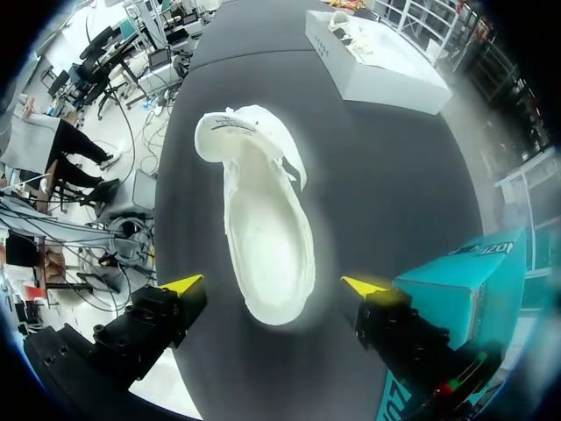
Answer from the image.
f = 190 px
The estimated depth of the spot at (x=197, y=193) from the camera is 27.8 centimeters.
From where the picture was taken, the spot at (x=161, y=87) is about 128.5 centimeters away.
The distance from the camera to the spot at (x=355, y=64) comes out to 21.5 centimeters.
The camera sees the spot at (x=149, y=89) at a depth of 124.0 centimeters.
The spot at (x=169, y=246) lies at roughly 26.2 centimeters from the camera.
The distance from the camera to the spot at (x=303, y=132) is 28.9 centimeters.
